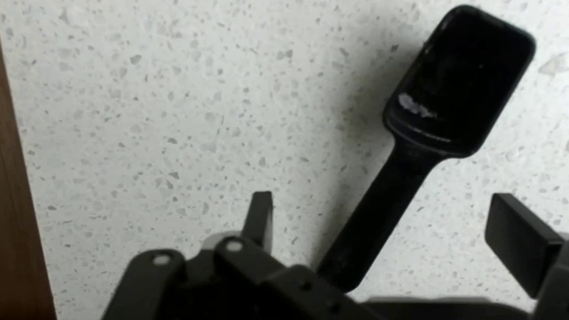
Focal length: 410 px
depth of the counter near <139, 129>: 18.9 centimeters
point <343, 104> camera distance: 18.4 centimeters
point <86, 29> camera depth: 17.4 centimeters
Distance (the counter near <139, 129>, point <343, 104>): 9.4 centimeters
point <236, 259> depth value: 11.0 centimeters
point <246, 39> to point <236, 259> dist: 10.2 centimeters
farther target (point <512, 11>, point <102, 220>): Point <102, 220>
